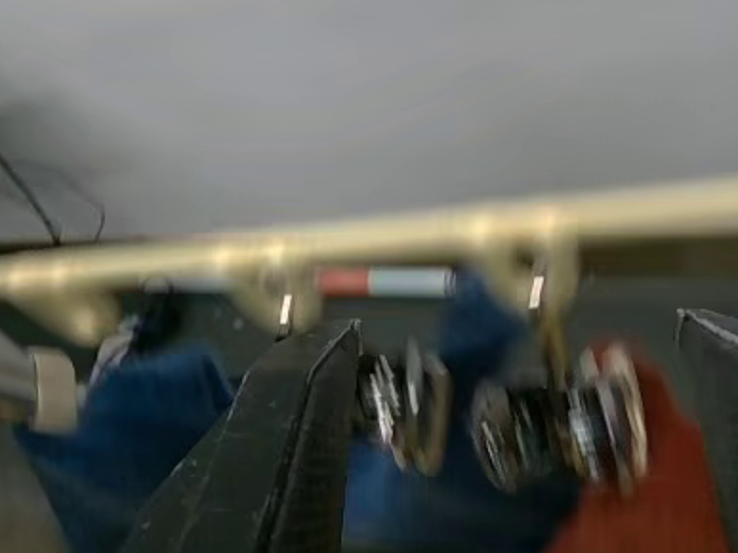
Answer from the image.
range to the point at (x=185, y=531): 2.6 inches
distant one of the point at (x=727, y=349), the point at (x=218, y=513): The point at (x=727, y=349)
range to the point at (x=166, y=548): 2.6 inches
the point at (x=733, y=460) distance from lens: 3.4 inches
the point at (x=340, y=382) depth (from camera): 3.7 inches
